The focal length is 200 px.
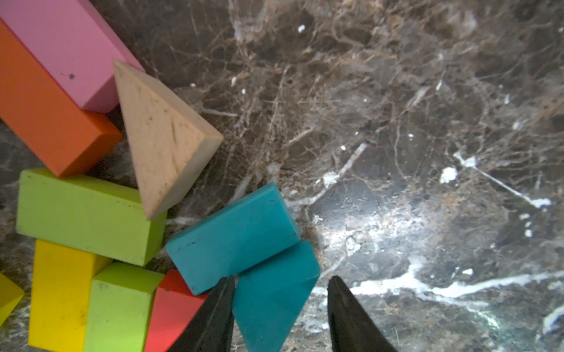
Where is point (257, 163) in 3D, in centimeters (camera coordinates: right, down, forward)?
(-1.2, -0.6, 10.4)

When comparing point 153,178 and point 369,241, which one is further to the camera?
point 369,241

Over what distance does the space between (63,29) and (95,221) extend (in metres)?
0.08

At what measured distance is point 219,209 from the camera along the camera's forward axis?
108 millimetres

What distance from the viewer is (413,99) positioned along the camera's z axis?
0.10 metres

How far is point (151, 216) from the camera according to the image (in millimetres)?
79

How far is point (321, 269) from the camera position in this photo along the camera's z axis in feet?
0.37

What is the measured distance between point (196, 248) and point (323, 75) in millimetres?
101

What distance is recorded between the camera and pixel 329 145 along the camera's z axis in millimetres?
103

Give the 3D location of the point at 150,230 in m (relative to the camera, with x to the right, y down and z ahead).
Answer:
(-0.062, 0.025, 0.094)

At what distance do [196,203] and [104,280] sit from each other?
0.182 ft

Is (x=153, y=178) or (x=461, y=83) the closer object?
(x=153, y=178)

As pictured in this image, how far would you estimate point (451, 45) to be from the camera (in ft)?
0.32

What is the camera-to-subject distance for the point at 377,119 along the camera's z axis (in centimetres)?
10.1

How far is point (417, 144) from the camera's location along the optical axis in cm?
10.4

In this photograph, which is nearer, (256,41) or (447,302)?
(256,41)

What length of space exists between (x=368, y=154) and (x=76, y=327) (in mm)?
174
